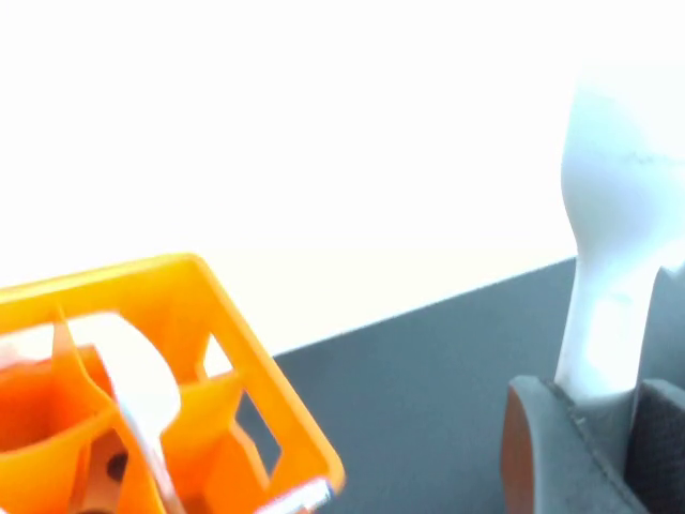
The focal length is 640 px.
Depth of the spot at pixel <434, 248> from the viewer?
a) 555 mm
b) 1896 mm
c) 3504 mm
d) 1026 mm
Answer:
a
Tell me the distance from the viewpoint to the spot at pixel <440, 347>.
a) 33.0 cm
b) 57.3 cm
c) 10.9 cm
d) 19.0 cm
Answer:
b
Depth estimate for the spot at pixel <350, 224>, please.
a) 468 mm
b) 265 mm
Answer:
a
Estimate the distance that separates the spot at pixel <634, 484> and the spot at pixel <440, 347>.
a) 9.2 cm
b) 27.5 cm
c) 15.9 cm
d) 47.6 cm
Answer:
d
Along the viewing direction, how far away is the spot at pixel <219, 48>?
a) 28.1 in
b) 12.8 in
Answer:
b
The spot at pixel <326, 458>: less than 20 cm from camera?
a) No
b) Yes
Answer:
a
